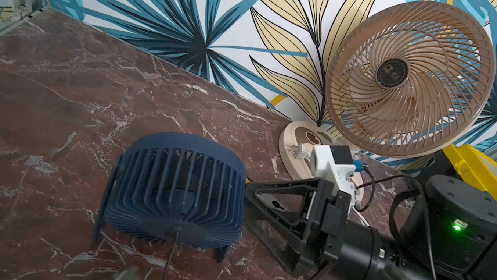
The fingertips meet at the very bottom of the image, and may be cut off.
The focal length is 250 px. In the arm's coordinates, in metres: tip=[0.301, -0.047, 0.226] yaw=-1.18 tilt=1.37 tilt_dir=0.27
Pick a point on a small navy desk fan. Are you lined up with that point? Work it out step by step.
Small navy desk fan: pixel (172, 191)
Where the gripper would land if lowered straight down: below the picture
Error right in the picture ~ -0.027 m
Error up in the picture ~ 0.088 m
Picture right, in the arm's axes = (cos(yaw), sin(yaw)) = (cos(-1.18), sin(-1.18)) = (0.381, -0.925)
Picture up, in the arm's axes = (-sin(yaw), cos(yaw)) = (0.925, 0.381)
Move = error right * picture right + error up * picture up = -0.027 * (0.381, -0.925) + 0.088 * (0.925, 0.381) = (0.071, 0.059) m
New position = tip + move = (0.301, -0.047) + (0.071, 0.059) = (0.372, 0.012) m
Length of the move = sqrt(0.071**2 + 0.059**2) = 0.092 m
Lined up (within 0.02 m)? 0.092 >= 0.02, so no
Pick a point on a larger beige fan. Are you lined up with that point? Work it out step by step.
Larger beige fan: pixel (409, 76)
Where the gripper would land if lowered straight down: below the picture
Error right in the picture ~ 0.240 m
Error up in the picture ~ 0.302 m
Picture right, in the arm's axes = (cos(yaw), sin(yaw)) = (cos(-1.18), sin(-1.18)) = (0.381, -0.925)
Picture up, in the arm's axes = (-sin(yaw), cos(yaw)) = (0.925, 0.381)
Move = error right * picture right + error up * picture up = 0.240 * (0.381, -0.925) + 0.302 * (0.925, 0.381) = (0.371, -0.107) m
New position = tip + move = (0.301, -0.047) + (0.371, -0.107) = (0.672, -0.154) m
Length of the move = sqrt(0.371**2 + (-0.107)**2) = 0.386 m
Lined up (within 0.02 m)? 0.386 >= 0.02, so no
